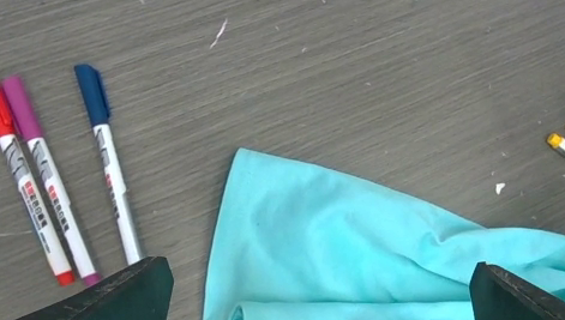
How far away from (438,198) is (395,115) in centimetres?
7.1

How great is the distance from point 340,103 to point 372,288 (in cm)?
13.6

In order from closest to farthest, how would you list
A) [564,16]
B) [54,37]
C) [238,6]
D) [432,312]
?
[432,312], [54,37], [238,6], [564,16]

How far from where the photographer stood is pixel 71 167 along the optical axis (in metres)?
0.348

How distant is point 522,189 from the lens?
1.299 feet

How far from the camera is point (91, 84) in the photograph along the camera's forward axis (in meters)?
0.351

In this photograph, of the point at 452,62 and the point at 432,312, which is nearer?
the point at 432,312

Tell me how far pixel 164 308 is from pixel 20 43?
0.277 metres

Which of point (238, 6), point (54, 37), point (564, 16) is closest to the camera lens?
point (54, 37)

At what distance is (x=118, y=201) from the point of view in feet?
1.113

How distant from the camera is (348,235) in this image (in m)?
0.346

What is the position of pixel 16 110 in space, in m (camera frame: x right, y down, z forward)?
(-0.165, -0.030, 0.341)

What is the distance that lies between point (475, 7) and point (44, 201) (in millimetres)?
350

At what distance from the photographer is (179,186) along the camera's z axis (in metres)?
0.356

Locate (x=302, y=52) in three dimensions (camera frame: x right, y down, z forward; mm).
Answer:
(16, -78, 389)

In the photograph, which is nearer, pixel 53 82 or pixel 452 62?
pixel 53 82

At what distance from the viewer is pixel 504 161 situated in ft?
1.307

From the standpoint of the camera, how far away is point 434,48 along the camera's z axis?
0.407 metres

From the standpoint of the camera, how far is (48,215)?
0.337m

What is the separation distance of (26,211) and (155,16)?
15.6 centimetres

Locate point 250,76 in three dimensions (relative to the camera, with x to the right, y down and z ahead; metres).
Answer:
(-0.022, -0.059, 0.379)

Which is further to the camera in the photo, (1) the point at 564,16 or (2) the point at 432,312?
(1) the point at 564,16

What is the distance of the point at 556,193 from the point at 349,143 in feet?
0.579
